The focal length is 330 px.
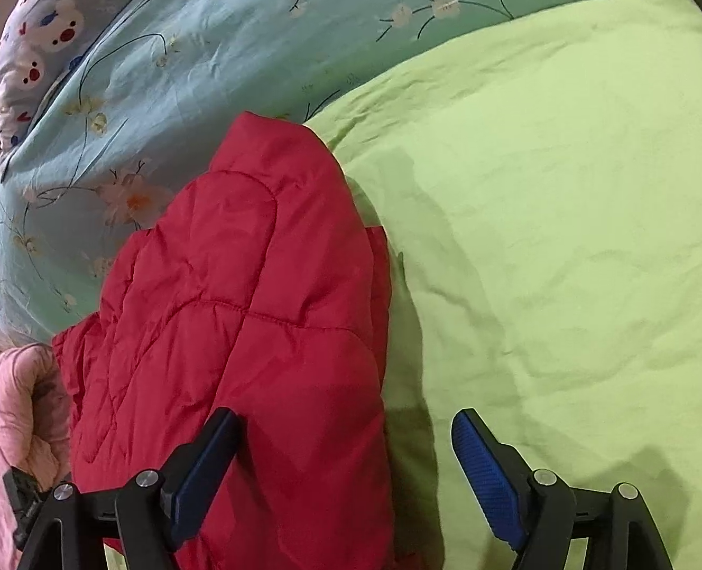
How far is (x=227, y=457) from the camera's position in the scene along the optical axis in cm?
9.3

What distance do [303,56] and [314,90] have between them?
0.124 ft

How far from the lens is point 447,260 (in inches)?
6.84

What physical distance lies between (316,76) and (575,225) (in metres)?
0.254

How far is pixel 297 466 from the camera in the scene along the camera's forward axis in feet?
0.312

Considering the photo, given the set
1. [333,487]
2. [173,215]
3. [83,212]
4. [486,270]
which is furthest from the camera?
[83,212]

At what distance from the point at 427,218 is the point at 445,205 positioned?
0.55 inches

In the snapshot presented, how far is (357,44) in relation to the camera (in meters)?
0.240

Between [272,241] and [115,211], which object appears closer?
[272,241]

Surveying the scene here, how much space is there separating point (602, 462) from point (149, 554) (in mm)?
146

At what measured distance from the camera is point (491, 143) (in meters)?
0.185

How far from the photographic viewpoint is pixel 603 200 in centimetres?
12.6

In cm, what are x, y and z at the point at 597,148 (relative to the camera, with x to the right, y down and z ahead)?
(14.1, -8.4, 13.6)

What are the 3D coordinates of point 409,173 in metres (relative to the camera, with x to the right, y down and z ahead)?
(0.042, -0.080, 0.220)

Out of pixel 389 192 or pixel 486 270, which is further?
pixel 389 192

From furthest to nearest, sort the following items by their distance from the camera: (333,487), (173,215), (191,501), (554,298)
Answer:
1. (173,215)
2. (554,298)
3. (333,487)
4. (191,501)

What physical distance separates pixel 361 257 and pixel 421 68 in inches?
8.25

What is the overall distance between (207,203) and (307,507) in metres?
0.177

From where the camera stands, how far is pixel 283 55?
0.240 metres

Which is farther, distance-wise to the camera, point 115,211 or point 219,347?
point 115,211

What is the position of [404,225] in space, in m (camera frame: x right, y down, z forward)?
(0.034, -0.038, 0.204)

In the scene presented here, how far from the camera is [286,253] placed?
0.145m

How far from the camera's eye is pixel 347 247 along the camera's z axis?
0.145m
